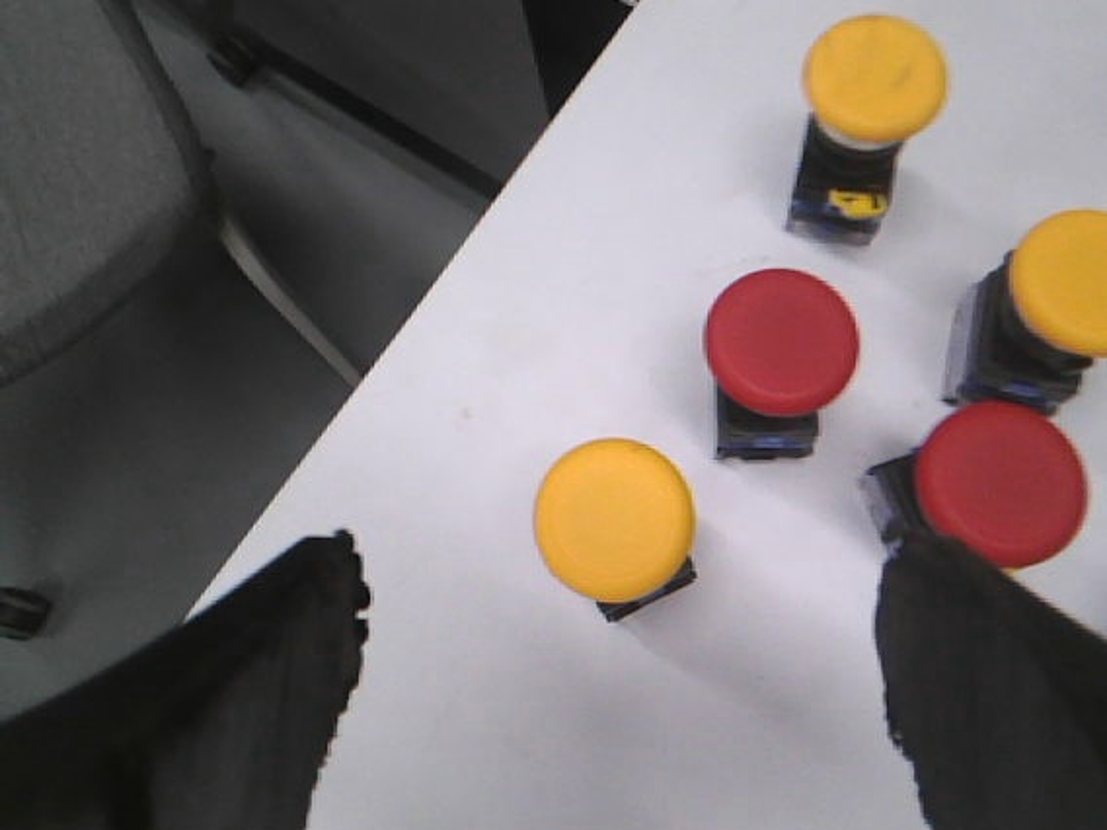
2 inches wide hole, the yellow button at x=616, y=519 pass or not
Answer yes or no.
yes

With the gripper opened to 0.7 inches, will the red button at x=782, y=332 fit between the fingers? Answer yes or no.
no

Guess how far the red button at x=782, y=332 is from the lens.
That's 9.3 inches.

